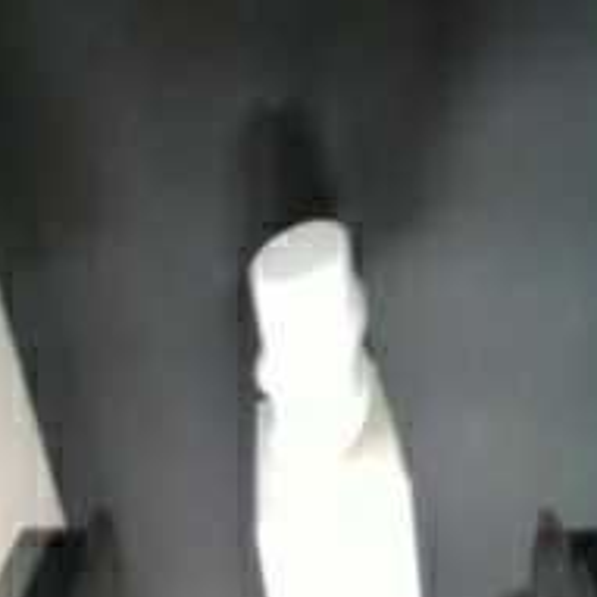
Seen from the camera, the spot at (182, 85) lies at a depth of 10.4 cm.
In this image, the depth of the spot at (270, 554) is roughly 9.8 cm.
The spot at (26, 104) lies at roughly 10.3 cm from the camera.
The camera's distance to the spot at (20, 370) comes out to 11.2 cm.
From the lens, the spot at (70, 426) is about 11.5 cm away.
